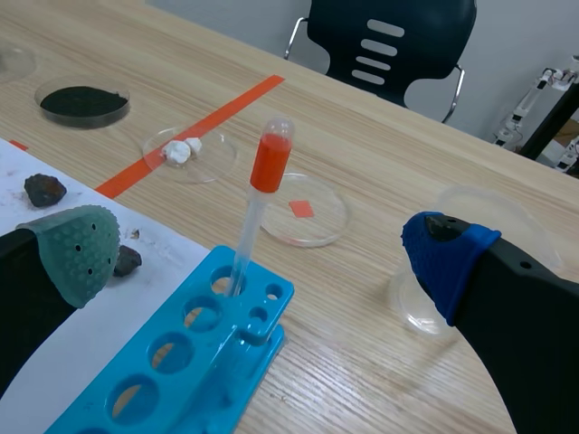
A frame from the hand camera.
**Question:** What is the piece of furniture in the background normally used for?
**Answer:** It's a chair, so it's normally used for sitting on.

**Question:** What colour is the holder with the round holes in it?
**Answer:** The holder is bright blue.

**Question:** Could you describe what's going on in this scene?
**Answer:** Two dark gripper fingers, one with a teal tip and one with a blue covering, reach over a light wooden table. Between them a dropper-like item with a red-orange section stands in a holder, with several clear round dishes, some dark rocks and a white sheet around it. A chair stands by a pale wall behind the table.

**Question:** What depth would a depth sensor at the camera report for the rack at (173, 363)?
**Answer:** 6.0 inches.

